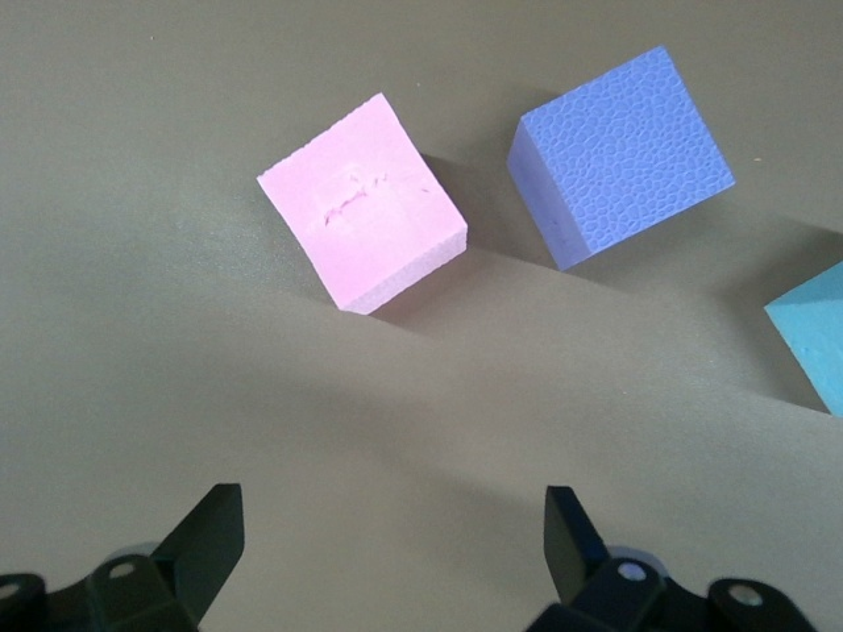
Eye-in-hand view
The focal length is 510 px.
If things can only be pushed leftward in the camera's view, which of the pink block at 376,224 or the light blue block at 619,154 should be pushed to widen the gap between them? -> the pink block
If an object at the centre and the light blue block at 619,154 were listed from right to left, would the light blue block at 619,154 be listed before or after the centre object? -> before
